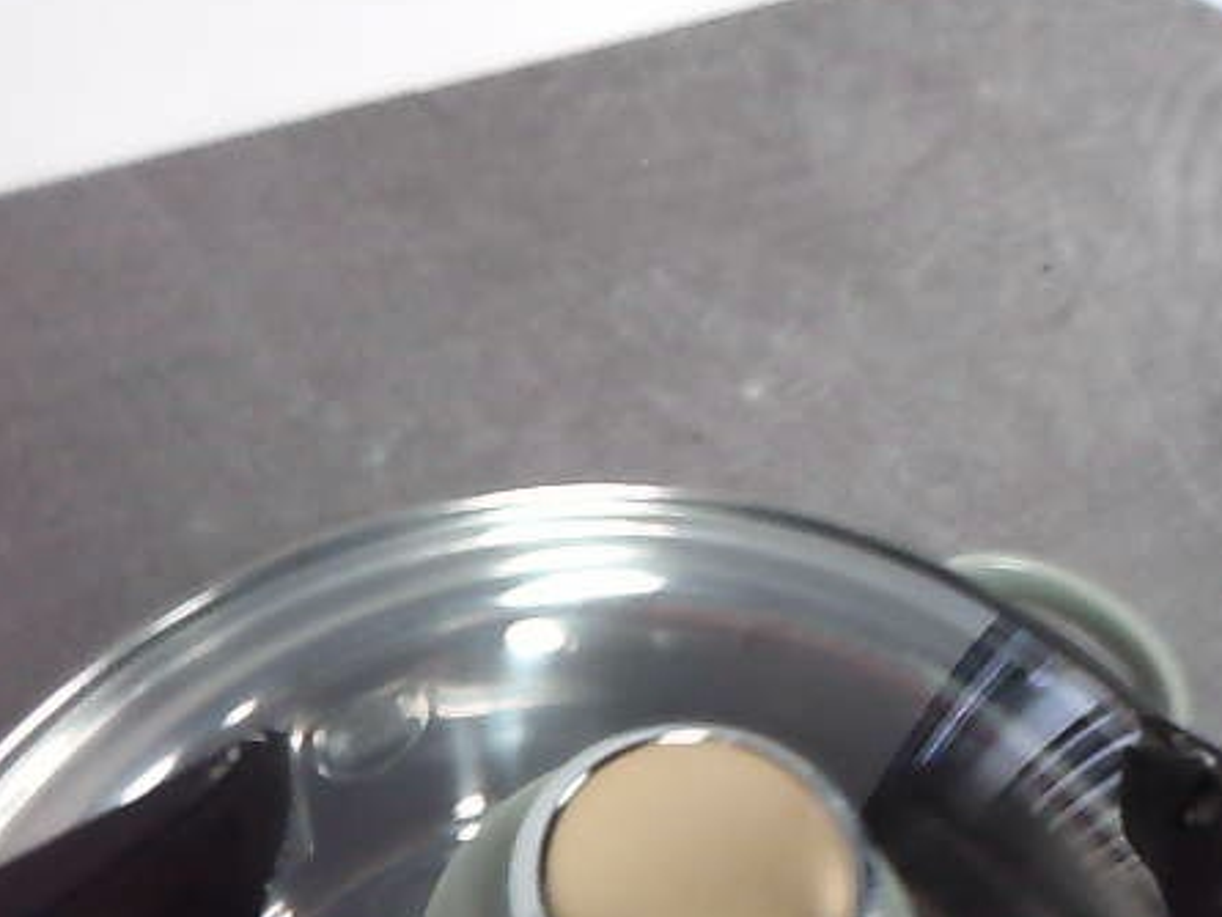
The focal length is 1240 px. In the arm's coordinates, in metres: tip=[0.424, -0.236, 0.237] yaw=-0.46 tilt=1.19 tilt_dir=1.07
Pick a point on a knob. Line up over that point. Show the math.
Knob: pixel (698, 907)
Spot straight below the gripper: (691, 895)
Error right in the picture ≈ 0.002 m
Error up in the picture ≈ -0.001 m
Picture right, in the arm's axes = (cos(yaw), sin(yaw)) = (cos(-0.46), sin(-0.46)) = (0.896, -0.444)
Picture up, in the arm's axes = (-sin(yaw), cos(yaw)) = (0.444, 0.896)
Move = error right × picture right + error up × picture up = 0.002 × (0.896, -0.444) + (-0.001) × (0.444, 0.896) = (0.001, -0.002) m
New position = tip + move = (0.424, -0.236) + (0.001, -0.002) = (0.425, -0.238) m
Distance to move = √(0.001² + (-0.002)²) = 0.002 m
Lined up already (within 0.02 m)? 0.002 < 0.02, so yes
